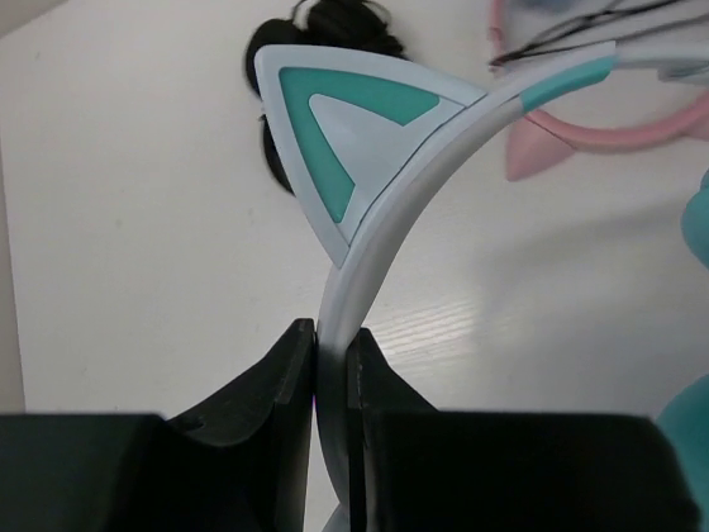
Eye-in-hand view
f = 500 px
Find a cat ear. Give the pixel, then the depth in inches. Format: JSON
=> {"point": [351, 129], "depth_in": 4.4}
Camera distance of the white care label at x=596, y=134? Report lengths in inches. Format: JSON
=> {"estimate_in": null}
